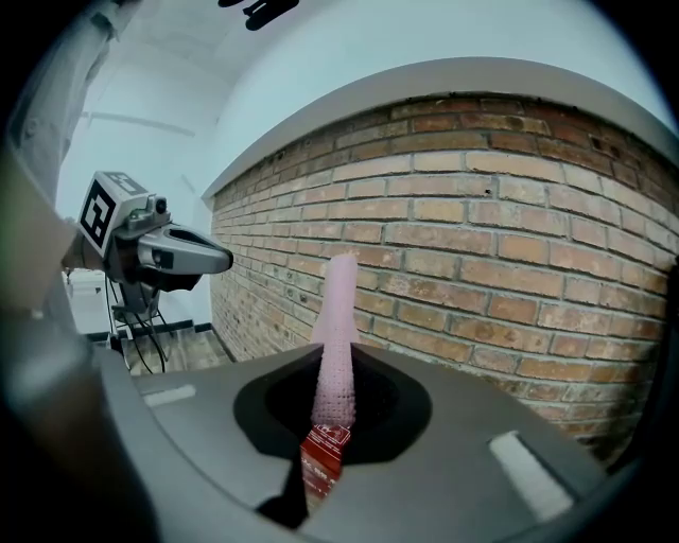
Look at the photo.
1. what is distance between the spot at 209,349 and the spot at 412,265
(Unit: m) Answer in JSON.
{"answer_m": 1.808}
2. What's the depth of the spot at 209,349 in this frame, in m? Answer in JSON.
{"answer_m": 1.166}
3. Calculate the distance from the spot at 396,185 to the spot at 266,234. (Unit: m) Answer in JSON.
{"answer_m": 0.576}
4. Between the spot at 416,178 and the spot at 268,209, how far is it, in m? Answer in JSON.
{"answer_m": 0.615}
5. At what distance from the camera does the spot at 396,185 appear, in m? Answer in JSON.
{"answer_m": 0.353}
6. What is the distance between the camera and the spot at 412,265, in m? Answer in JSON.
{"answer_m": 0.340}
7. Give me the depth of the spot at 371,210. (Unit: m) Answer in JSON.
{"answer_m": 0.392}
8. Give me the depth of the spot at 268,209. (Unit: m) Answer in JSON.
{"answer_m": 0.674}
